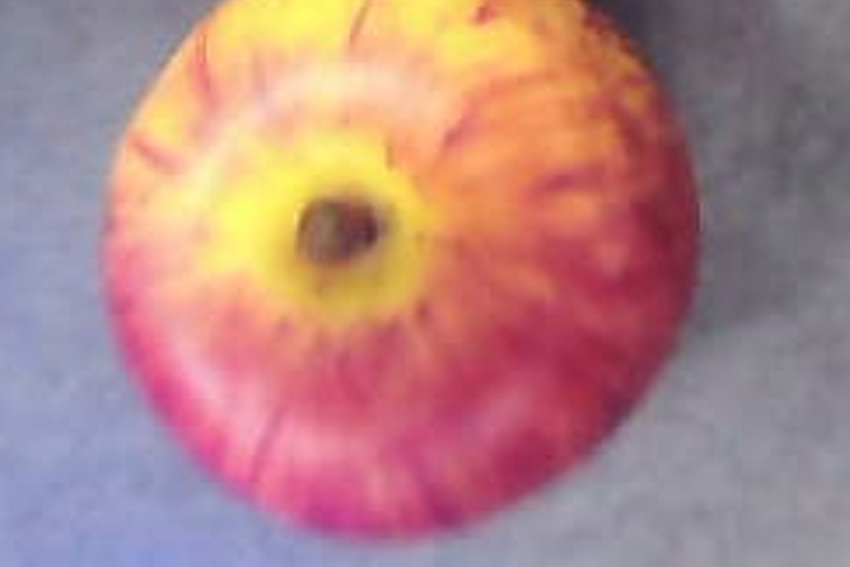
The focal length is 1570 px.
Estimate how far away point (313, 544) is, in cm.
23.6
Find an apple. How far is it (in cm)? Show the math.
Pixel: (400, 229)
Endpoints: (168, 417), (627, 50)
Span in the image = √((627 - 168)² + (417 - 50)²) = 588 px
Real span ≈ 6.6 cm
Depth = focal length · real span / span in the image = 1570 · 6.6 / 588 = 17.6 cm
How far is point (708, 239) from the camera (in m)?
0.225
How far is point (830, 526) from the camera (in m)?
0.221
